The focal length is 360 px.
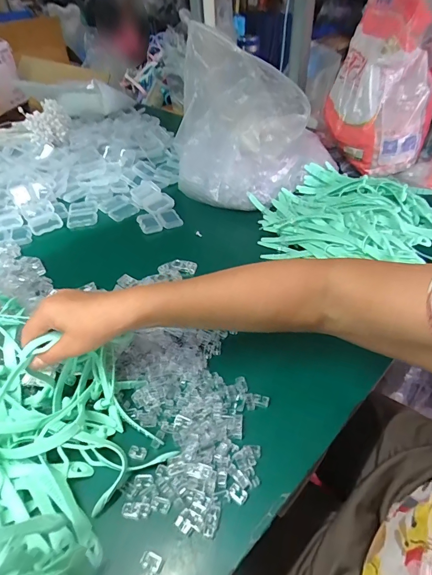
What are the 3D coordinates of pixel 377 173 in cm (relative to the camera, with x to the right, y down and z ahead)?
(33.0, -23.2, 72.6)

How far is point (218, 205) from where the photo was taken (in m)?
0.684

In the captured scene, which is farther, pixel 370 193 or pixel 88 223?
pixel 88 223

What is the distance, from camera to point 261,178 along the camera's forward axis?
2.201 feet

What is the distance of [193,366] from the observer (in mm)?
424

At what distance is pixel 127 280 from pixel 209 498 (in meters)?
0.331

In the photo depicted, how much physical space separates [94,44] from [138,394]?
2112mm

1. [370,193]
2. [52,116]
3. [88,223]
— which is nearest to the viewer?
[370,193]

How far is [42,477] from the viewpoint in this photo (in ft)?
1.094

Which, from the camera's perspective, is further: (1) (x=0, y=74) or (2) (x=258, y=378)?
(1) (x=0, y=74)

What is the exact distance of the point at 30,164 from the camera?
0.787 metres

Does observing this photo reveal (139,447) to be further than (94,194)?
No

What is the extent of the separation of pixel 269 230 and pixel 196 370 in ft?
0.981

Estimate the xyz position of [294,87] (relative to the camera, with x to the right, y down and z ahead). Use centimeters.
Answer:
(15.3, -38.8, 69.3)

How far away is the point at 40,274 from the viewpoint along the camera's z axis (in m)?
0.574

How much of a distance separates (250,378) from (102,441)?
169mm

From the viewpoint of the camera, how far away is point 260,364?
0.424 metres

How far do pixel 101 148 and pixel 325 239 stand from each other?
2.061ft

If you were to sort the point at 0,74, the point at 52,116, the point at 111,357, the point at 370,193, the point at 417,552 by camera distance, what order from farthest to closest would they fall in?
the point at 0,74 > the point at 52,116 > the point at 370,193 > the point at 111,357 > the point at 417,552

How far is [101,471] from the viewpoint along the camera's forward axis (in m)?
0.352

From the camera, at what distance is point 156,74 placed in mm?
1302

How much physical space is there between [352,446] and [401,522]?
177mm

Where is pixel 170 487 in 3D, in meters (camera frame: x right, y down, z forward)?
(-0.042, 0.186, 0.333)
